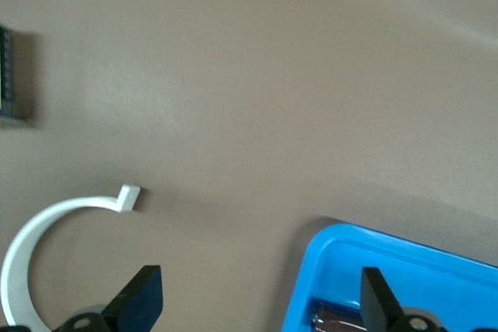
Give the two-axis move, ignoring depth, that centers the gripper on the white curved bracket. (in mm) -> 242 millimeters left, then 101 millimeters down
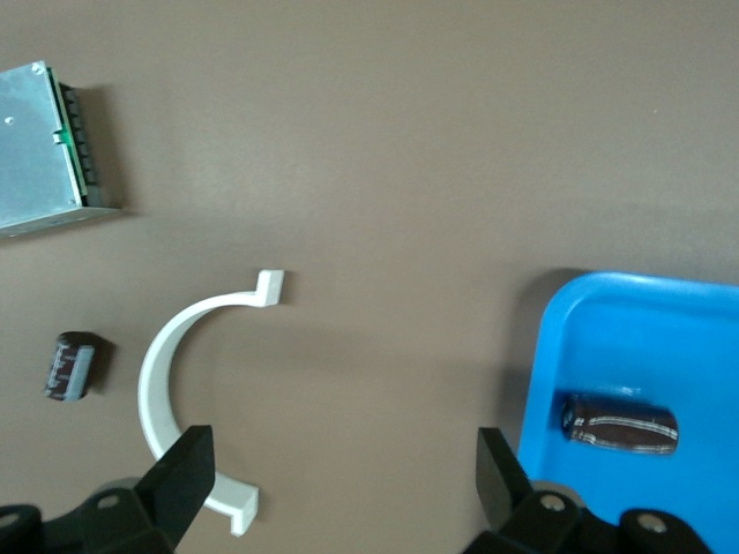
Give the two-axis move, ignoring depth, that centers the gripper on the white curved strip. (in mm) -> 93 millimeters left, then 115 millimeters down
